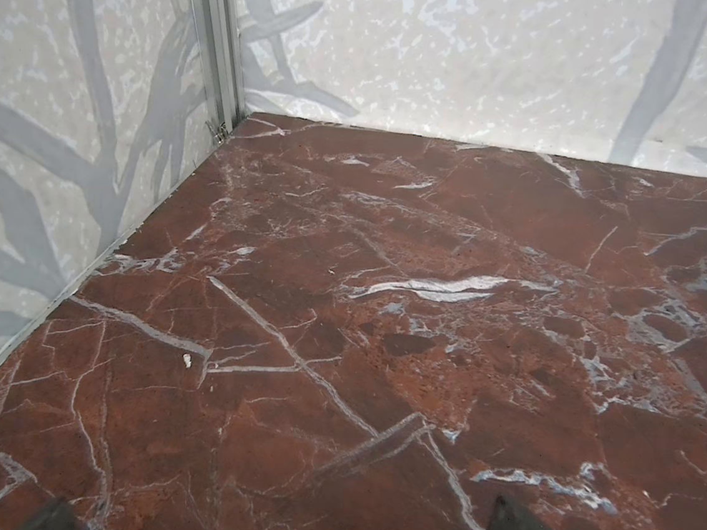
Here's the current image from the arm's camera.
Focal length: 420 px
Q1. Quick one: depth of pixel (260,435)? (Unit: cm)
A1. 19.3

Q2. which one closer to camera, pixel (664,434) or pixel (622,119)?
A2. pixel (664,434)

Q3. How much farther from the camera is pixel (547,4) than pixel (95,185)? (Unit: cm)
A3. 5.2

